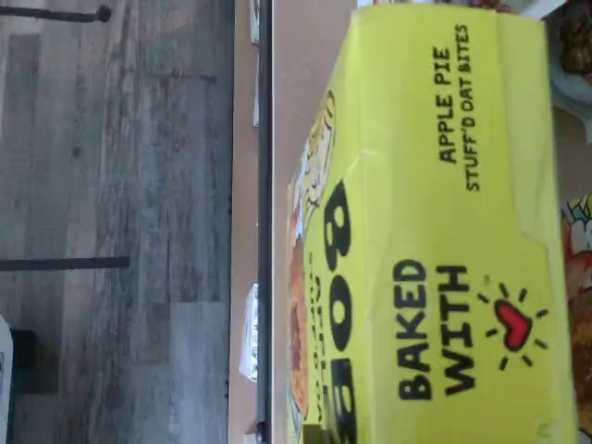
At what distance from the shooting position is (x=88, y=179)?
3.252 feet

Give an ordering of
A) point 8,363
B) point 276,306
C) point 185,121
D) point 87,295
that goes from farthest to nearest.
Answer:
1. point 185,121
2. point 87,295
3. point 8,363
4. point 276,306

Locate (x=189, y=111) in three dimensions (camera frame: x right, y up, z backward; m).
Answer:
(-0.216, 0.227, -1.051)

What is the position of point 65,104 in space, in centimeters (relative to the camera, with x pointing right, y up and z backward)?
(-43.1, 23.0, -101.5)

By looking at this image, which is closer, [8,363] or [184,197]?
[8,363]

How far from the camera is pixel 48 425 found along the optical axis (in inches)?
35.23

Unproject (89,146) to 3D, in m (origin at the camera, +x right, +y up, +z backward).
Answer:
(-0.384, 0.153, -1.004)

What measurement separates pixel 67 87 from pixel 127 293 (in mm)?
395

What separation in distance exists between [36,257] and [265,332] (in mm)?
793

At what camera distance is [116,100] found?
3.385ft

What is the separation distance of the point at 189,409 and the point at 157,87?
1.916 feet

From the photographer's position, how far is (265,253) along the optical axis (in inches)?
11.73

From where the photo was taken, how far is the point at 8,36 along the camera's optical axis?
102.9 cm

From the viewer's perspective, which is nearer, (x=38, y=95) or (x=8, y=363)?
(x=8, y=363)

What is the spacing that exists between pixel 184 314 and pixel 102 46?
52.6 centimetres

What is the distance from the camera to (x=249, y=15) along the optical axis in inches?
40.07

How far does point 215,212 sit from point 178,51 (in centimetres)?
32.5

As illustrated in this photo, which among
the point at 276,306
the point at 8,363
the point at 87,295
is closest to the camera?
the point at 276,306

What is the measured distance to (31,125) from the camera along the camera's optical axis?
99.7cm

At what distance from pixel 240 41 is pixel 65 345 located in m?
0.61

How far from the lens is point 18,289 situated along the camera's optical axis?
93.3cm

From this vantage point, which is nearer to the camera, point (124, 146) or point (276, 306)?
point (276, 306)

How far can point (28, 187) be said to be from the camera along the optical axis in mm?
972
